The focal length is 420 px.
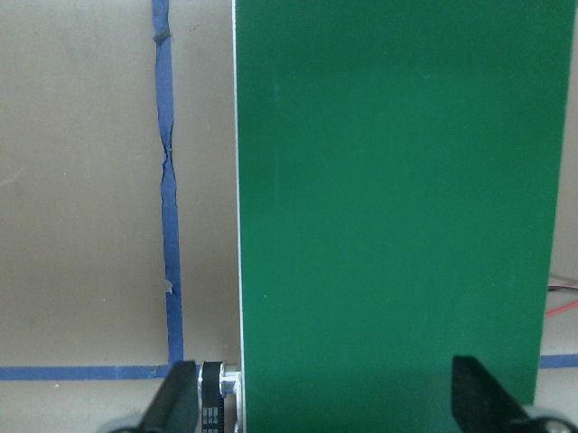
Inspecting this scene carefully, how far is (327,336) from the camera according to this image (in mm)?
204

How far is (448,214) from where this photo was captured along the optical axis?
0.20m

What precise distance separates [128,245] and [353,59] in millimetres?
177

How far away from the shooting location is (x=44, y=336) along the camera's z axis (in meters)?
0.28

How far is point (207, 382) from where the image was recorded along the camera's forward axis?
237mm

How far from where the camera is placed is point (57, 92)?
24.8 centimetres

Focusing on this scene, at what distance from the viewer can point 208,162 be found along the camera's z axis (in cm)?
25.8

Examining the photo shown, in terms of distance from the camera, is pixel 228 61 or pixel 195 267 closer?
pixel 228 61

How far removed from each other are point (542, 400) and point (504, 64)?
0.24 m

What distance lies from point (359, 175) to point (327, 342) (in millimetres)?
82

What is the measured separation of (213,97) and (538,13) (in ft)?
0.56

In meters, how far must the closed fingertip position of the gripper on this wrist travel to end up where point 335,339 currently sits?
0.05

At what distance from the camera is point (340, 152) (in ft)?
0.62

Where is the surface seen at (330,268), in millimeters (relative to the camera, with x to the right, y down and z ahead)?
(19, 24, 198)

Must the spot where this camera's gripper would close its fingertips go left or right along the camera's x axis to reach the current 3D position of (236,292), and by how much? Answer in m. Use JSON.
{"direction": "left", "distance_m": 0.047}

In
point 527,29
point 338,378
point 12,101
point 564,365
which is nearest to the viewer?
point 527,29

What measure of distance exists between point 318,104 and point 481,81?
0.07 meters

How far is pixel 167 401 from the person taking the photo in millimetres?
117

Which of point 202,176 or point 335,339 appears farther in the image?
point 202,176

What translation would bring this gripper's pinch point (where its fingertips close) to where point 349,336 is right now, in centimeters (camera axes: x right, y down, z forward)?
(1.7, 0.1, 4.5)

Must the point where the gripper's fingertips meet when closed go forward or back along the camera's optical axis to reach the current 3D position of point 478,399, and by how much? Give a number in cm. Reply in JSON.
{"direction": "back", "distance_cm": 3.6}

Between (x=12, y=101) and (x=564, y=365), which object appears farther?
(x=564, y=365)

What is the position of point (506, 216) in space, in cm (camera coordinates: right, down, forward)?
(10.1, 0.0, 19.6)

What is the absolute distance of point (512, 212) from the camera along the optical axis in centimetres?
19.6

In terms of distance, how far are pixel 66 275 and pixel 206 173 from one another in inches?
4.40

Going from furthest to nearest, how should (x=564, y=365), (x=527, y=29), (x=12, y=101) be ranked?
1. (x=564, y=365)
2. (x=12, y=101)
3. (x=527, y=29)

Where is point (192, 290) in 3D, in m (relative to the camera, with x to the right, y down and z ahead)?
(-0.064, 0.048, 0.272)
